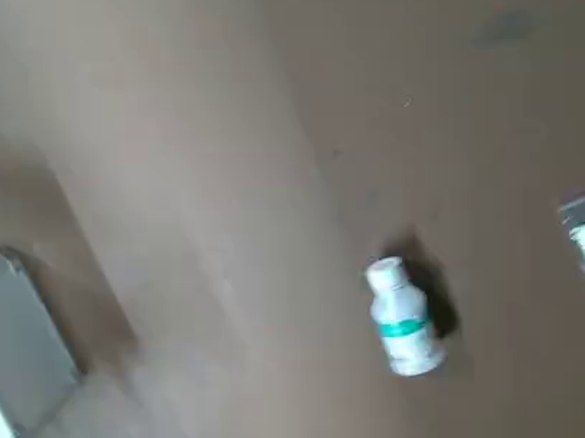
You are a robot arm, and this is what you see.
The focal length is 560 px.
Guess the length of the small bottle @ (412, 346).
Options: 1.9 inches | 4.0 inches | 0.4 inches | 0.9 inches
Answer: 4.0 inches
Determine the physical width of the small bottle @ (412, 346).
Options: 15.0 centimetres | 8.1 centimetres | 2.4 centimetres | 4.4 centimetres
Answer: 4.4 centimetres
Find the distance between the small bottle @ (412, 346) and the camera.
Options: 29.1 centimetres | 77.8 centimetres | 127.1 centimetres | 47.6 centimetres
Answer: 47.6 centimetres
